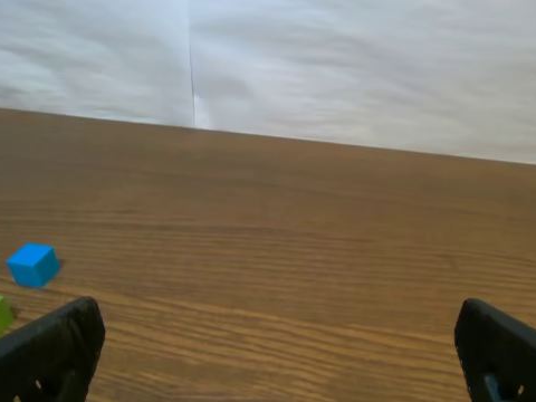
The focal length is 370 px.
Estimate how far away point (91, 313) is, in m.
0.095
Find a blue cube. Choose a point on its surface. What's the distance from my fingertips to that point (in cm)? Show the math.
Where the fingertips would meet: pixel (279, 317), depth: about 9.9 cm
Blue cube: pixel (32, 265), depth: about 31.3 cm
Forward = object depth - fingertip depth = 31.3 - 9.9 = 21.4 cm
Right of the fingertips: about -21.2 cm
Down from the fingertips: about 2.1 cm
Total distance = sqrt(forward^2 + right^2 + down^2) = sqrt(21.4^2 + (-21.2)^2 + 2.1^2) = 30.2 cm
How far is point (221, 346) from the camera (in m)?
0.281
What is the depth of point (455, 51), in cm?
52.5
